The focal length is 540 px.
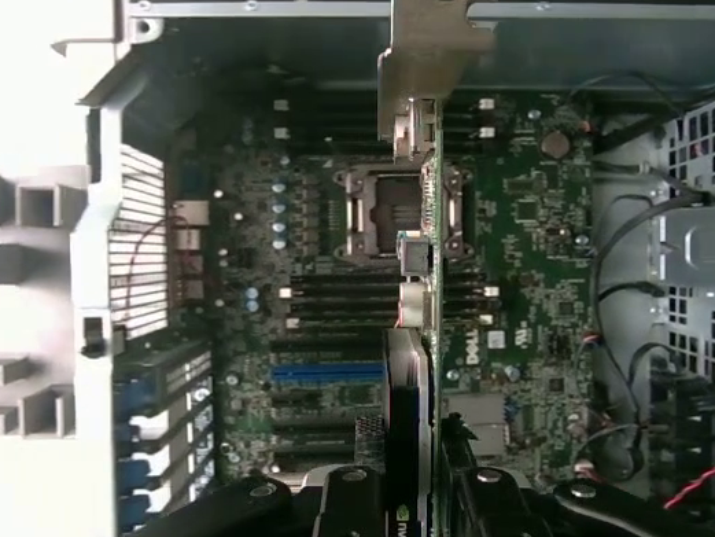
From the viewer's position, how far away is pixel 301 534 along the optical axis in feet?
0.318

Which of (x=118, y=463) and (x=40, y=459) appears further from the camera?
(x=40, y=459)

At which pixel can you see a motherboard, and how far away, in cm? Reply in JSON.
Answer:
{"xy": [524, 238], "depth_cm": 40.0}

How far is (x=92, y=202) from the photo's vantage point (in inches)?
10.55

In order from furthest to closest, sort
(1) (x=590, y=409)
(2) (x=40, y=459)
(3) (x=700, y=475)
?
(2) (x=40, y=459) > (1) (x=590, y=409) > (3) (x=700, y=475)

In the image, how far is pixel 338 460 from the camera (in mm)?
405

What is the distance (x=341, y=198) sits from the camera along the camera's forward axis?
40.3 centimetres

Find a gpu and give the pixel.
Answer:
(424, 209)

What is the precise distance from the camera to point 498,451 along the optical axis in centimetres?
39.6

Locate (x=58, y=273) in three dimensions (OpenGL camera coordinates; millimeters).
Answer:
(-229, -4, -425)

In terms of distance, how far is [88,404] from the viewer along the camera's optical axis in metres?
0.258

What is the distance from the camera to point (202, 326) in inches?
15.84

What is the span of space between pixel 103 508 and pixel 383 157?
0.916 ft

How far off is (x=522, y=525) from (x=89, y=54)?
0.888 ft

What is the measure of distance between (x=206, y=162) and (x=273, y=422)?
0.199 meters

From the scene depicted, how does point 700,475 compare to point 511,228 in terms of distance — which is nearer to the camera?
point 700,475

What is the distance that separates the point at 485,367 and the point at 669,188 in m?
0.199

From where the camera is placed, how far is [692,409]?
322 millimetres

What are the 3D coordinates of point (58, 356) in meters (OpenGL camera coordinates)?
(-0.230, -0.068, -0.425)
